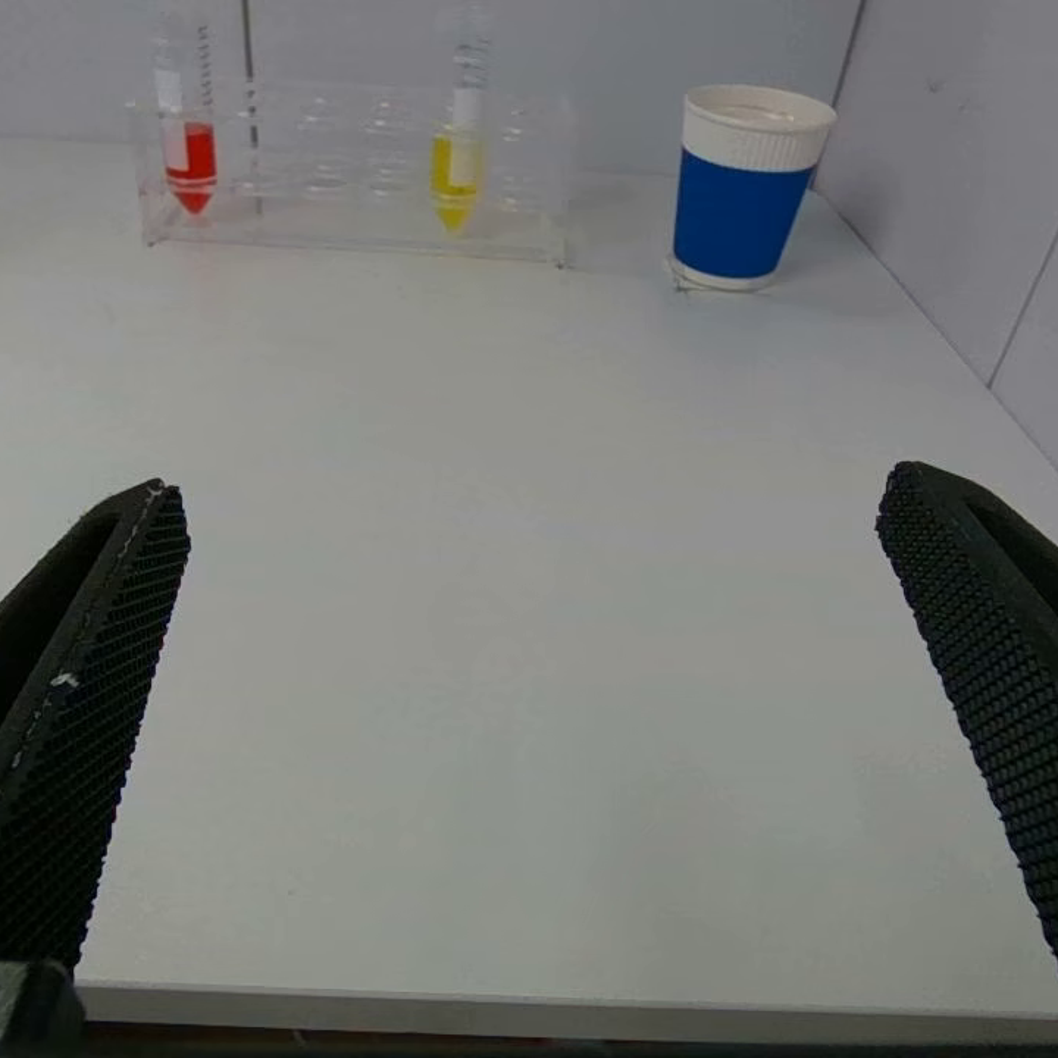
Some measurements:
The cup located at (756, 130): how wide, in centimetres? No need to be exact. 6 centimetres
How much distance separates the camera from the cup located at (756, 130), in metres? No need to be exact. 0.46 metres
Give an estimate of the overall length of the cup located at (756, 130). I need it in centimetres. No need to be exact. 11 centimetres
